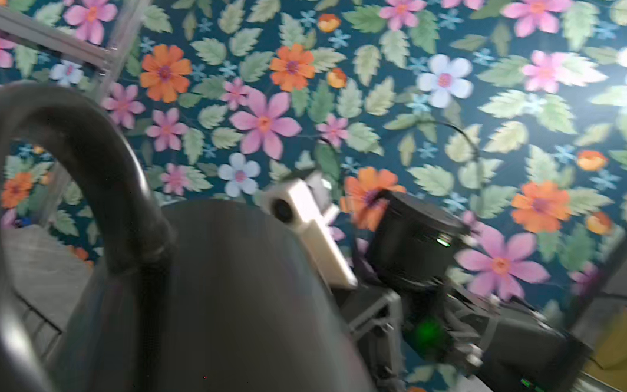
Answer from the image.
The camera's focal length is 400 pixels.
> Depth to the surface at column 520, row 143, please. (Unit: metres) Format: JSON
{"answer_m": 0.819}
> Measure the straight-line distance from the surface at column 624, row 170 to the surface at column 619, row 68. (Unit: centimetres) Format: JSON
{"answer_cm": 16.1}
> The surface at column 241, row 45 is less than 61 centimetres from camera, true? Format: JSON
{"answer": false}
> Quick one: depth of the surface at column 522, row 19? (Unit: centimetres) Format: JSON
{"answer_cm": 79.5}
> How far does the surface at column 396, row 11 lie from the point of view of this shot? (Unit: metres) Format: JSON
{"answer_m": 0.796}
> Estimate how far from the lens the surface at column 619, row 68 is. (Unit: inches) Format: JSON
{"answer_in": 31.6}
